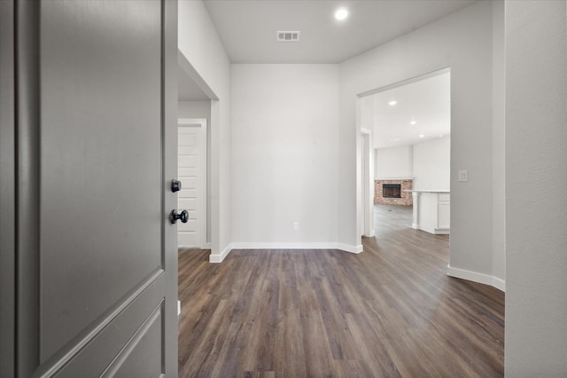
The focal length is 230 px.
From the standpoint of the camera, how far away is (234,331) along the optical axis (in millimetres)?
1649

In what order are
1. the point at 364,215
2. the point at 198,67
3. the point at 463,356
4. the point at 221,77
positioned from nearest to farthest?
the point at 463,356, the point at 198,67, the point at 221,77, the point at 364,215

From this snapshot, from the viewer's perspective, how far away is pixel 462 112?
2582 mm

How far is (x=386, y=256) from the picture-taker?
336 centimetres

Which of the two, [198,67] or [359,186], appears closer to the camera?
[198,67]

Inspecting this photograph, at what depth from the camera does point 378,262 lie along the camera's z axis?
313 cm

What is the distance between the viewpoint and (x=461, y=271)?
2580 millimetres

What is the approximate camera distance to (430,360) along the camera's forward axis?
1.39m

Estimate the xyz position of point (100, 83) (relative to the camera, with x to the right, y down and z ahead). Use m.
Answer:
(-0.44, -0.25, 0.55)

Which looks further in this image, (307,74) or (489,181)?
(307,74)

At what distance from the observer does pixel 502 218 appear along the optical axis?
7.57ft

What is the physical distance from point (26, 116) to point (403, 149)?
13126 millimetres

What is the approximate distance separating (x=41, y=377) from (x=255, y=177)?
10.9 feet

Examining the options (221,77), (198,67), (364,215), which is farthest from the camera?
(364,215)

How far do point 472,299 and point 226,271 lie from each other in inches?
99.8

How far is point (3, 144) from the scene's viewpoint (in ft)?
1.16

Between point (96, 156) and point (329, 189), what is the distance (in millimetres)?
3391

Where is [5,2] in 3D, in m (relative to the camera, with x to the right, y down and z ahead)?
(-0.44, -0.30, 0.36)

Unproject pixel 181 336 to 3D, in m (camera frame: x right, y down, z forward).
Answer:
(-0.71, 1.02, 1.59)

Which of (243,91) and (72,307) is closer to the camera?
(72,307)

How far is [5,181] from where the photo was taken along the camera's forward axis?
0.35m

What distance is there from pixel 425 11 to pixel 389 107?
3.26m

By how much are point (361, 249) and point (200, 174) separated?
2.97m
